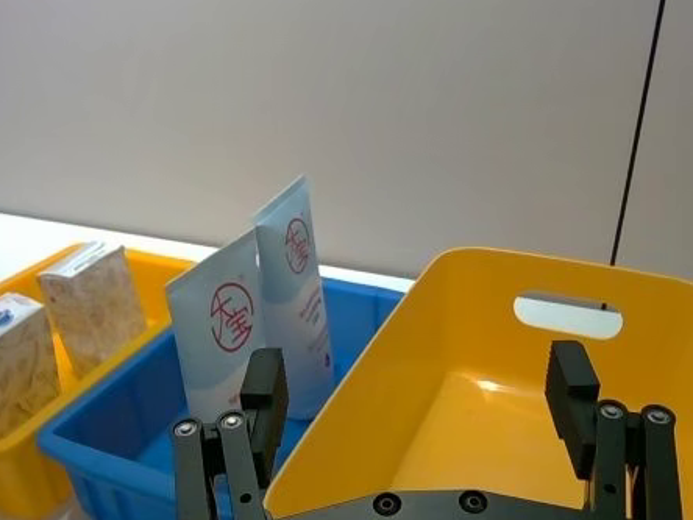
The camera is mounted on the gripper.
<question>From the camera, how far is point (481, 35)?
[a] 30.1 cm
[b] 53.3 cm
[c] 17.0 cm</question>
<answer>b</answer>
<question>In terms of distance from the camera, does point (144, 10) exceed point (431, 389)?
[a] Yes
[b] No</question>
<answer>a</answer>
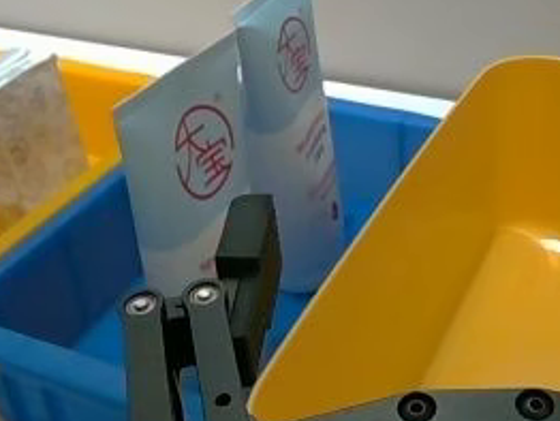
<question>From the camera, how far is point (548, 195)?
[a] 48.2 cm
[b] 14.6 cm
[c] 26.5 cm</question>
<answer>a</answer>
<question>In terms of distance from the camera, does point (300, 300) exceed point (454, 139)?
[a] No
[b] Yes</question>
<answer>b</answer>
